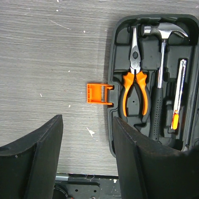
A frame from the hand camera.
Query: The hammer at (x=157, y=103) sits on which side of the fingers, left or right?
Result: Right, judging by the image.
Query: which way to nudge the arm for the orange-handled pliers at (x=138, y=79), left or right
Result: right
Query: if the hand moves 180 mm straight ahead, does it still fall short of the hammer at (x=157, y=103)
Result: No
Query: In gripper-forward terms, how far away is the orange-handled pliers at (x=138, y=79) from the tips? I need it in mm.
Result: Roughly 120 mm ahead of the tips.
